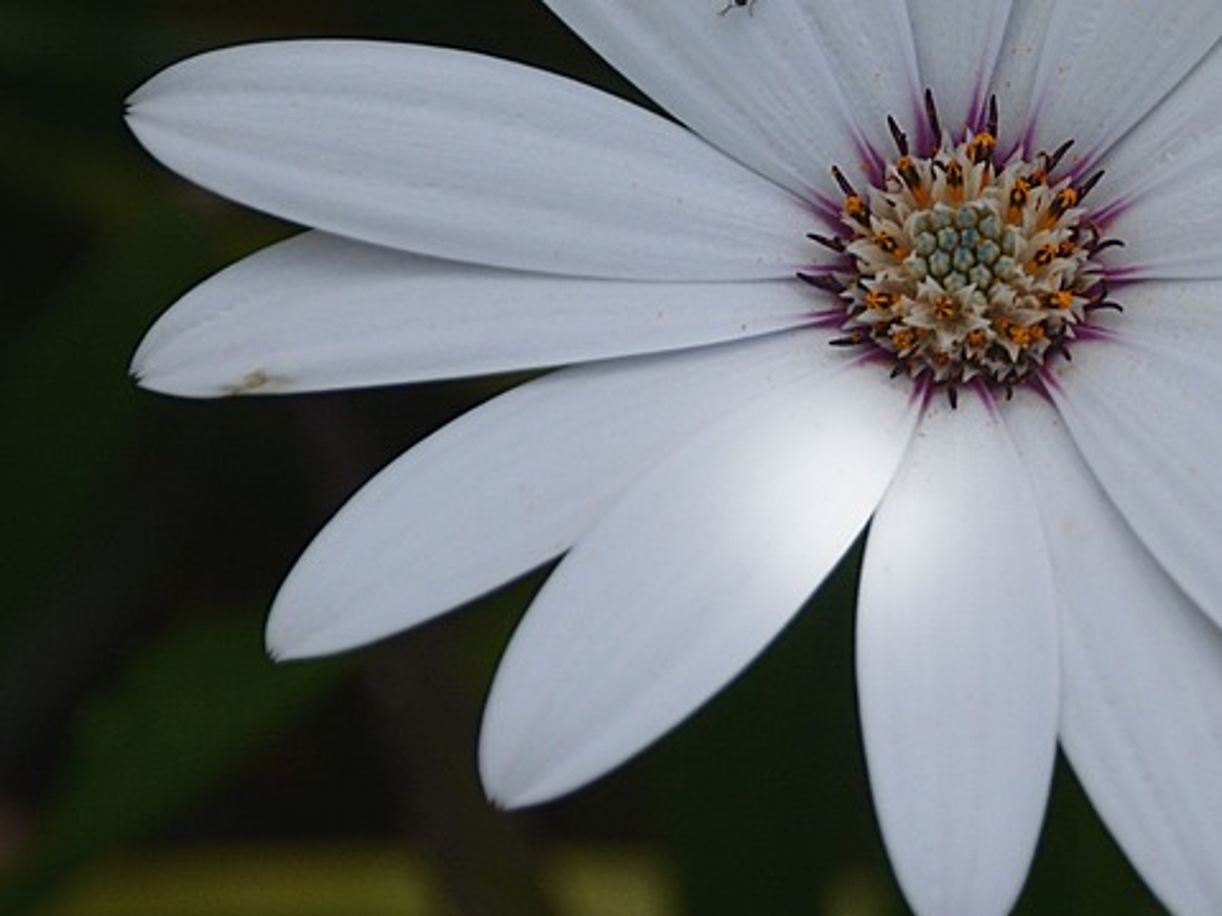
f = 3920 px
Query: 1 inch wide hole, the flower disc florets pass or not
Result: yes
